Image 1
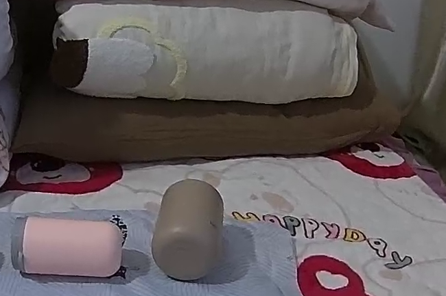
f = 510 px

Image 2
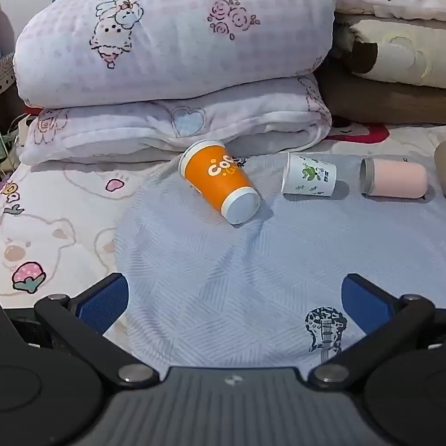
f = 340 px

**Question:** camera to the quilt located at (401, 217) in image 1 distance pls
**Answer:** 0.732 metres.

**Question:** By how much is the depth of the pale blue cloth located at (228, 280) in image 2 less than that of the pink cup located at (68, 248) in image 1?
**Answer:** 0.100 metres.

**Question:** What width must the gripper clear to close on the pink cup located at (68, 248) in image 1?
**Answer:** 0.062 metres.

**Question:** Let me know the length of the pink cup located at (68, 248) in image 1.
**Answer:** 0.117 metres.

